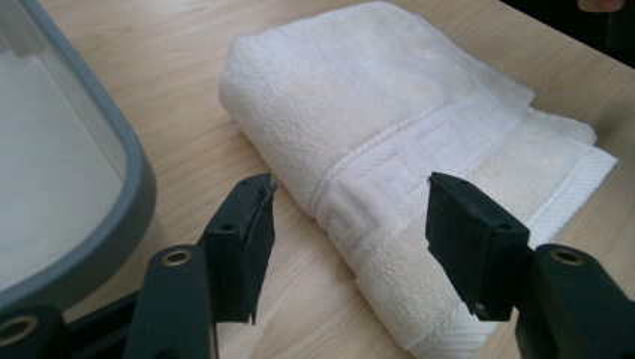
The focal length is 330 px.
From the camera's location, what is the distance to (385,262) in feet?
0.49

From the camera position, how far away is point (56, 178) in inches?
7.41

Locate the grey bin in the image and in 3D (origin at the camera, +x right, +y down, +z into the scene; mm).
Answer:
(92, 186), at (-131, 4, 188)

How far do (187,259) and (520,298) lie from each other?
0.07m

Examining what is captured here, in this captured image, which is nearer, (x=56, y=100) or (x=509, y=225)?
(x=509, y=225)

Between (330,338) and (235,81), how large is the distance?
150mm

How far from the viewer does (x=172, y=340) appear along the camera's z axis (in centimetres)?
4.8

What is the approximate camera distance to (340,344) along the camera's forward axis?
0.16 metres

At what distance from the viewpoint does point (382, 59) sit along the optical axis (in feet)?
0.71

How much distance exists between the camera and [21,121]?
0.21 m

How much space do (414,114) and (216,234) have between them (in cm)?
15.2

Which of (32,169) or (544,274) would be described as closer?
(544,274)

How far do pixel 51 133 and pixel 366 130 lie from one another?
19.8cm

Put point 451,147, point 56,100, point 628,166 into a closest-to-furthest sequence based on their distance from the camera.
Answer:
1. point 451,147
2. point 56,100
3. point 628,166

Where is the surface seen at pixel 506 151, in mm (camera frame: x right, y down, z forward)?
(112, -17, 192)

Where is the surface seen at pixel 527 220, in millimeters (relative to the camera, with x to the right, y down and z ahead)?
(107, 21, 164)

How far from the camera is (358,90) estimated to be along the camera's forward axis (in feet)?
0.62

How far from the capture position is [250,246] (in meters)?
0.08
